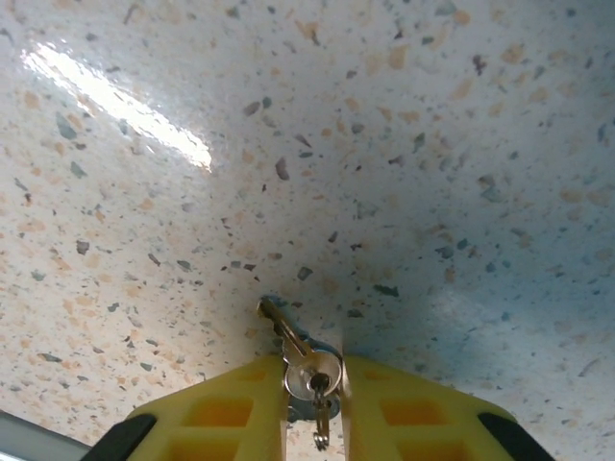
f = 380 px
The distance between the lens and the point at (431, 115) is 62 millimetres.
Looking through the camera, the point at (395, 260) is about 76 millimetres away.
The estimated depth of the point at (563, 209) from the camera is 69 millimetres.
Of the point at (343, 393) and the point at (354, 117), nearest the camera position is the point at (354, 117).
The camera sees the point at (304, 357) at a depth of 87 millimetres.
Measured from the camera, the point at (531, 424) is 98 millimetres away.
